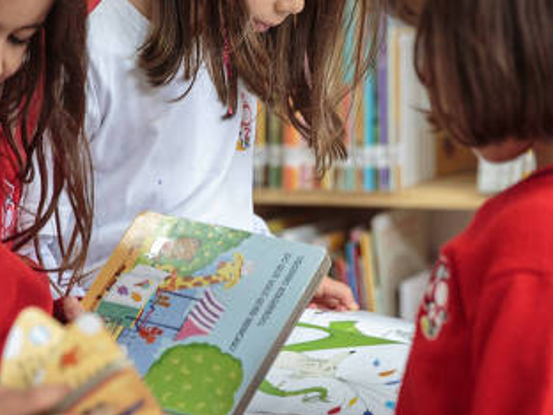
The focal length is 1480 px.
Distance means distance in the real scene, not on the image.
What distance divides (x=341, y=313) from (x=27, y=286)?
42 cm

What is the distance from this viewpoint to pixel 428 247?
268 centimetres

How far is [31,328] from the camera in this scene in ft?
3.05

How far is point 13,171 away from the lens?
4.78ft

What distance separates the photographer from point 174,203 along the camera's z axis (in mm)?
1672

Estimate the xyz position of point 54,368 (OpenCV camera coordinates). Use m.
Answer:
(-0.14, 0.10, 0.92)

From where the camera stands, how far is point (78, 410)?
92 cm

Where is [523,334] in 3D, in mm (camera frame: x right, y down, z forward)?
(163, 84, 989)

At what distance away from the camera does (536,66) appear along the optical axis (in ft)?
3.33

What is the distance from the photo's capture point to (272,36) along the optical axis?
1.74 metres

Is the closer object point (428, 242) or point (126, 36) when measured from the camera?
point (126, 36)

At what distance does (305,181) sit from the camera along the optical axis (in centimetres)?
244

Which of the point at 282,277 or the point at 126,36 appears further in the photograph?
the point at 126,36

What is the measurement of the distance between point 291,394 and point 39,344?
20.7 inches

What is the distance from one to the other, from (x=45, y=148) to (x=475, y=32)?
0.58m

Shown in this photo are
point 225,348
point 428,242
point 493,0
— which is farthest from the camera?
point 428,242

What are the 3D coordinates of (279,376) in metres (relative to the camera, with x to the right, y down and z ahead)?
(0.00, 0.16, 1.44)

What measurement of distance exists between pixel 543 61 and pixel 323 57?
75 centimetres

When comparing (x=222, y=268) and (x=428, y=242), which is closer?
(x=222, y=268)

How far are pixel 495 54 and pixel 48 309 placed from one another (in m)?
0.54

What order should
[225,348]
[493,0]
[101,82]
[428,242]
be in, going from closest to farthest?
[493,0] < [225,348] < [101,82] < [428,242]

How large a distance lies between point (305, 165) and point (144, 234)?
105 cm

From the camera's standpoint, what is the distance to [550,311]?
0.99m
